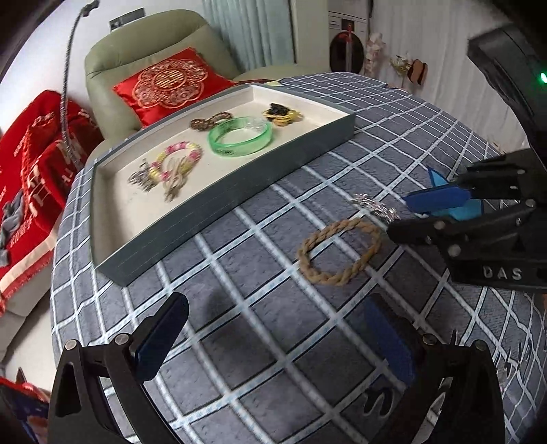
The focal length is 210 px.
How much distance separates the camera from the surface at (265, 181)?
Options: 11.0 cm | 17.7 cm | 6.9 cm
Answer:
17.7 cm
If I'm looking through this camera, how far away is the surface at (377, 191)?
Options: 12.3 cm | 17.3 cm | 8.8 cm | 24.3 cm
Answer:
17.3 cm
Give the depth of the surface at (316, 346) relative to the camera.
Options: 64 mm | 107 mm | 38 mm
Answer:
107 mm
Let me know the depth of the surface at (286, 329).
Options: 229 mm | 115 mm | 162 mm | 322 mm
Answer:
115 mm
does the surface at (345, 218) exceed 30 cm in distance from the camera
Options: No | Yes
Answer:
No
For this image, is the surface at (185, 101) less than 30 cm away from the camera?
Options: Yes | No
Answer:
No
